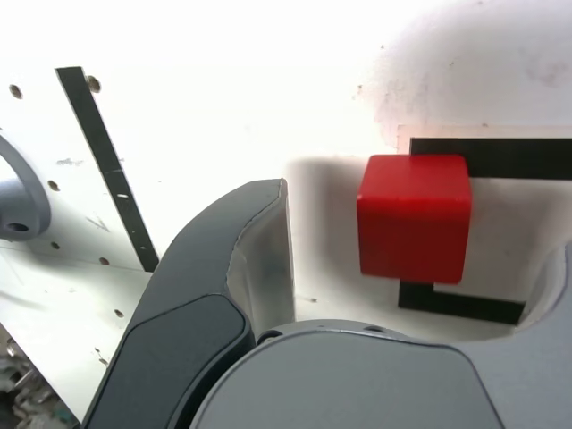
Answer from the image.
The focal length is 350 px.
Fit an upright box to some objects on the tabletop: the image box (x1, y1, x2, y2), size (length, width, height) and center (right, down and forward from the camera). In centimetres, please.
red cube: [357, 155, 472, 283]; [3.8, 3.5, 4.5]; [5.3, -0.2, 14.7] cm

